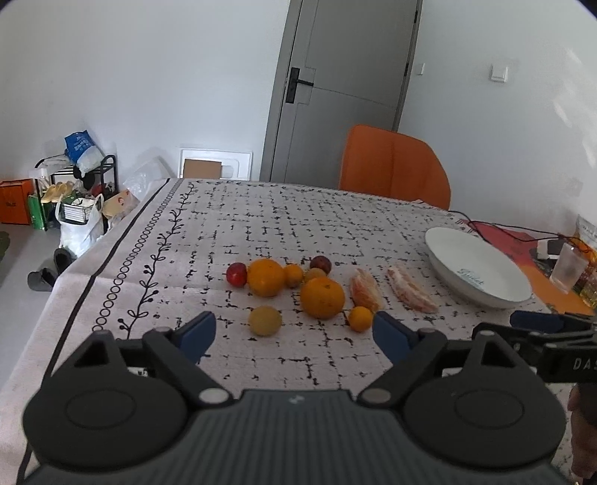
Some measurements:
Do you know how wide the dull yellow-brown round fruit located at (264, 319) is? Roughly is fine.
3 cm

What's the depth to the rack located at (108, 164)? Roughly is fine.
147 cm

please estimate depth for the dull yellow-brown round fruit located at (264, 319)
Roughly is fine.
23 cm

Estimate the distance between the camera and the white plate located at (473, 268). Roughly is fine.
40 cm

